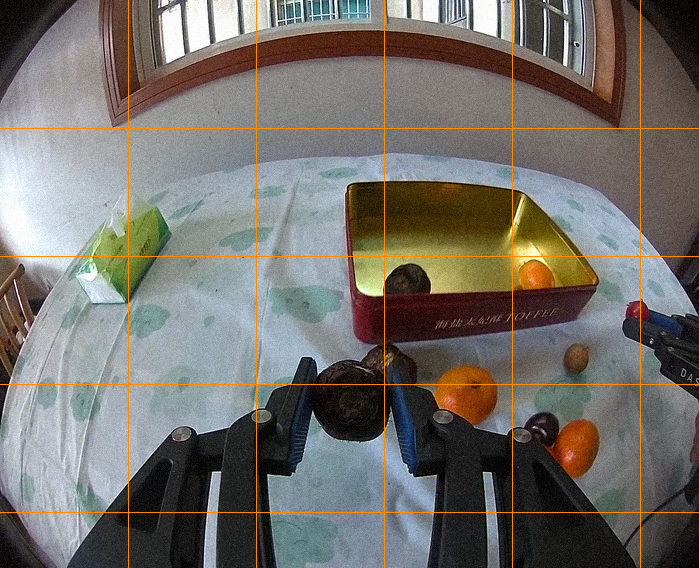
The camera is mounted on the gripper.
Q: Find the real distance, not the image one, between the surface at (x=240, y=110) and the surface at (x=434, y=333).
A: 647 mm
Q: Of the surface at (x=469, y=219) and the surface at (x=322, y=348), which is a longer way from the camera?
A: The surface at (x=469, y=219)
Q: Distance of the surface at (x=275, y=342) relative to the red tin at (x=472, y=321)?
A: 153 mm
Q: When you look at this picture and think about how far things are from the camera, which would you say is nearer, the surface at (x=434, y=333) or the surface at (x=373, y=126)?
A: The surface at (x=434, y=333)
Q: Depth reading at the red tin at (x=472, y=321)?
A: 189 mm
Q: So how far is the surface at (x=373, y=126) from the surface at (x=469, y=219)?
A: 382 mm
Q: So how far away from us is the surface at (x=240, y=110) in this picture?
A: 492 mm
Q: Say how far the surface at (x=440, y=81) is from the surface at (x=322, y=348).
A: 626 mm
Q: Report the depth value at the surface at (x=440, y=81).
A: 445 mm
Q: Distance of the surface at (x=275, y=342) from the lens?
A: 205 mm
